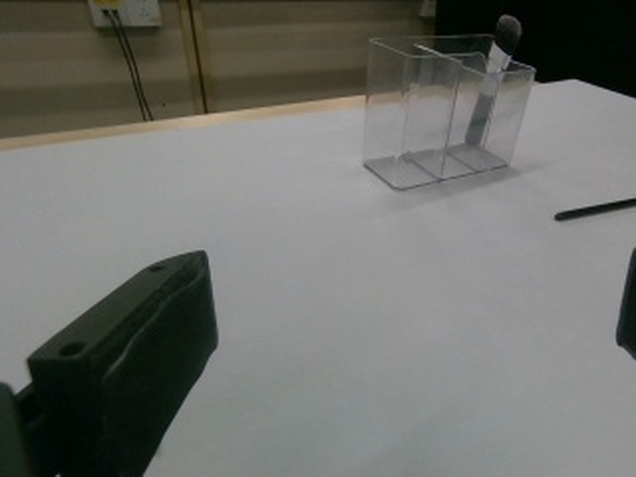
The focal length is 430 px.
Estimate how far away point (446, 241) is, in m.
0.285
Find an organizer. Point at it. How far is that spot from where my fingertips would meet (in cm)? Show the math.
Where the fingertips would meet: pixel (410, 267), depth ≈ 11.4 cm
Organizer: pixel (446, 108), depth ≈ 31.4 cm
Ahead = object depth − fingertip depth = 31.4 − 11.4 = 20.0 cm
Right of the fingertips ≈ 4.3 cm
Down from the fingertips ≈ -10.3 cm
Total distance = √(ahead² + right² + down²) = √(20.0² + 4.3² + (-10.3)²) = 22.9 cm
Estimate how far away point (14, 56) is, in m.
1.092
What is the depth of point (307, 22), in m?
1.500
